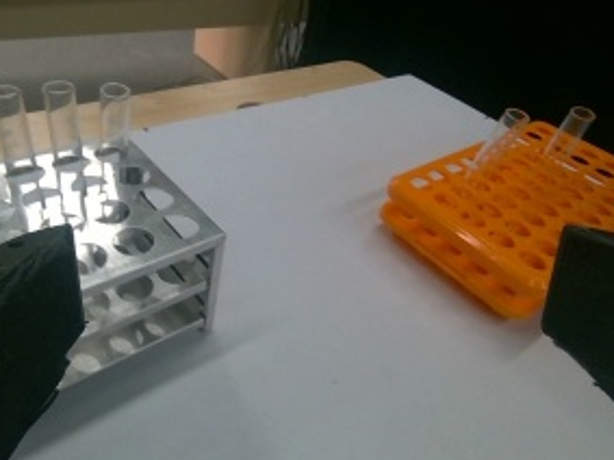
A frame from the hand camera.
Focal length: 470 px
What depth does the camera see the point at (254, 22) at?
About 1.811 m.
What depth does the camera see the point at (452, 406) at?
About 0.269 m.
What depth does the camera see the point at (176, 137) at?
About 0.420 m.
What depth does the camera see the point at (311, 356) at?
About 0.273 m.
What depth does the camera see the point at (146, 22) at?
About 1.545 m.
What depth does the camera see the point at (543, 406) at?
About 0.284 m.
